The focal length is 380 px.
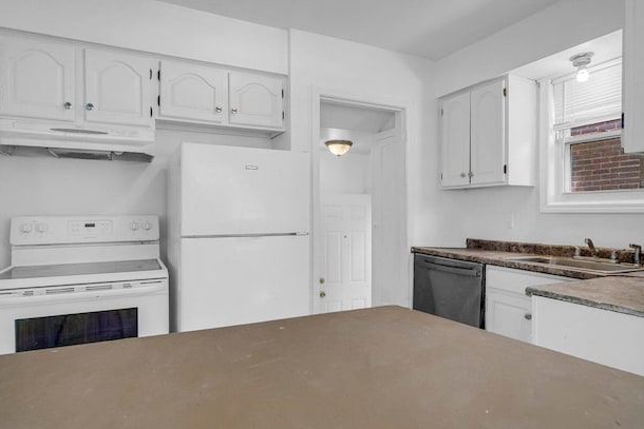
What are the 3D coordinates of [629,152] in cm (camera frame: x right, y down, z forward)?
(124, -25, 156)

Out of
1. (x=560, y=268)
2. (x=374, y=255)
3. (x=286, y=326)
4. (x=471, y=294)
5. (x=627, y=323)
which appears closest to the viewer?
(x=286, y=326)

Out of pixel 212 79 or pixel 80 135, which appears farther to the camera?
pixel 212 79

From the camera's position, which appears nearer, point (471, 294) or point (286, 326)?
point (286, 326)

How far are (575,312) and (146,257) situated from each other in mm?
2557

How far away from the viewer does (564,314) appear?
1.48 metres

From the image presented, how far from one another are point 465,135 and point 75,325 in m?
3.04

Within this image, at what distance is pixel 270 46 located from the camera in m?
2.89

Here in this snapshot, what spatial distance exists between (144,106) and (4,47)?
0.77 meters

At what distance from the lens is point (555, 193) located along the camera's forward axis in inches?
114

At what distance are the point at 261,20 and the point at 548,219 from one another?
8.50ft

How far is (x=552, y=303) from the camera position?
1.52 meters

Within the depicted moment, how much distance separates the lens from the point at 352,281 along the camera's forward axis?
466 centimetres

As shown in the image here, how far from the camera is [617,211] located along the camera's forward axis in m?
2.46

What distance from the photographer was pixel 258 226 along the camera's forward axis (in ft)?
7.87

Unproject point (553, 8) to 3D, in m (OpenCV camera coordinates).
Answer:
(1.54, -1.37, 2.57)

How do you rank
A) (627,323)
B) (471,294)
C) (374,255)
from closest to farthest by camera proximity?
1. (627,323)
2. (471,294)
3. (374,255)

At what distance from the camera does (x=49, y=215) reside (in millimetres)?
2516

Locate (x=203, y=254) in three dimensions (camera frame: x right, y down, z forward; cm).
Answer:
(-69, 23, 222)

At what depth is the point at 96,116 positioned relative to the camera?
2359mm

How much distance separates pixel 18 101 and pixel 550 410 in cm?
280

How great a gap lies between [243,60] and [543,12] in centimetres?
210
